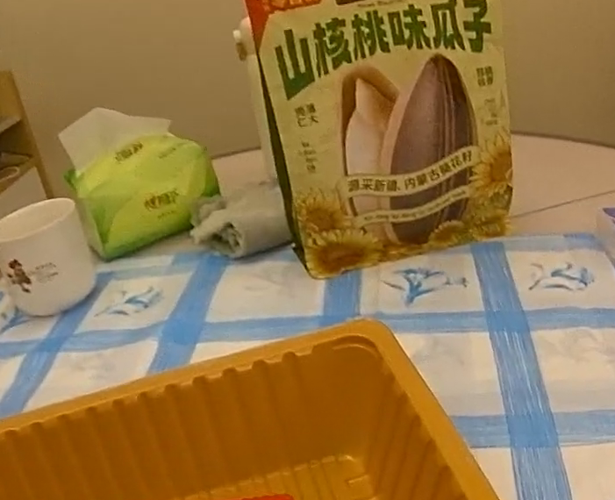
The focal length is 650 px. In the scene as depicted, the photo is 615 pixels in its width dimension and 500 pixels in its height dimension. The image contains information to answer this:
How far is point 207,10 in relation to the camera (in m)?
1.180

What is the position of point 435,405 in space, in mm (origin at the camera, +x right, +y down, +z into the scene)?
(56, 66, 276)

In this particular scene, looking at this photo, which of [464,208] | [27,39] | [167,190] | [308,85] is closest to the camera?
[308,85]

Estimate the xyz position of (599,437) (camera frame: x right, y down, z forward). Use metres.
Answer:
(0.166, 0.095, 0.333)

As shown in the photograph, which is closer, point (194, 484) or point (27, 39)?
point (194, 484)

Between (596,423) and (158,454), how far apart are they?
0.808 ft

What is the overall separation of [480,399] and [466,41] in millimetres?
268

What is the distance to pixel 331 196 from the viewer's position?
1.626ft

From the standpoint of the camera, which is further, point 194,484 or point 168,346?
point 168,346

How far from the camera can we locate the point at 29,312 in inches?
21.29

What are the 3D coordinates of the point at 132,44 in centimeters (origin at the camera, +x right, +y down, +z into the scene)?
(-32.7, -42.1, 123.0)

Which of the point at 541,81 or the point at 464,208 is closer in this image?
the point at 464,208

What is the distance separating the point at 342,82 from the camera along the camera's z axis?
1.525 ft

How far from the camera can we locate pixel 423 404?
0.278 meters

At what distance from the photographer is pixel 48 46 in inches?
49.04

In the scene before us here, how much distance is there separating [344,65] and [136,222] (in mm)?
271

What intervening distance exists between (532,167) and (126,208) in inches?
16.93

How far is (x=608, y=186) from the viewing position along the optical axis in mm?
639

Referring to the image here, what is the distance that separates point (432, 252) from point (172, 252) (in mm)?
243

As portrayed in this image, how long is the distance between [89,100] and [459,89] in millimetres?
1001

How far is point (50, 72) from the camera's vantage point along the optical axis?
127.6 centimetres

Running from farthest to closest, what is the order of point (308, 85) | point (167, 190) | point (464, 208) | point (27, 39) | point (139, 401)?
1. point (27, 39)
2. point (167, 190)
3. point (464, 208)
4. point (308, 85)
5. point (139, 401)

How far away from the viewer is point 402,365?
30.5 centimetres
